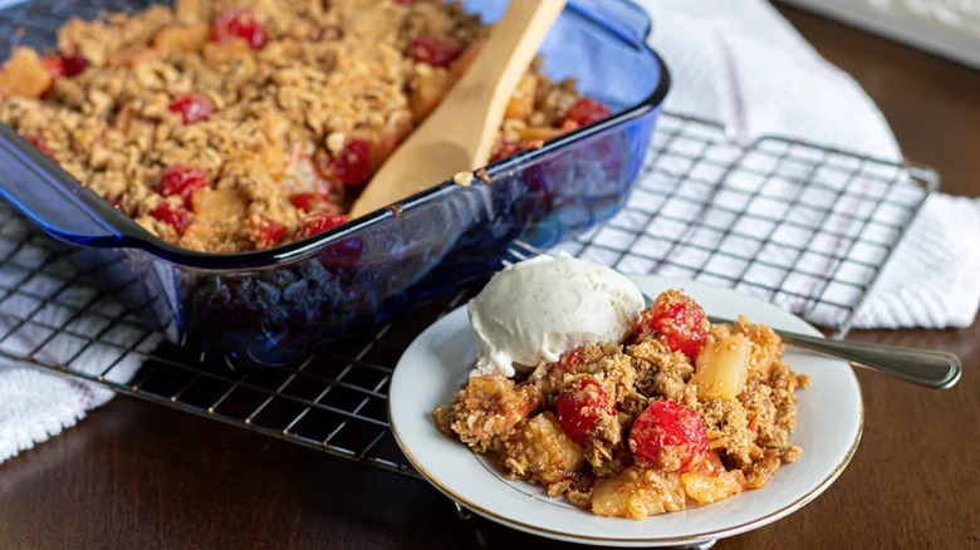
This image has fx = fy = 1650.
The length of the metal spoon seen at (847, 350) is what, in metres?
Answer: 0.168 m
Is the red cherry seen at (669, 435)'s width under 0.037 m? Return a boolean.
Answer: true
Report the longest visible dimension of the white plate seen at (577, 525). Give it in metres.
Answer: 0.160 m
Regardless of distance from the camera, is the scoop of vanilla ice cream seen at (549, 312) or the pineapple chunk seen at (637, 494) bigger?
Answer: the scoop of vanilla ice cream
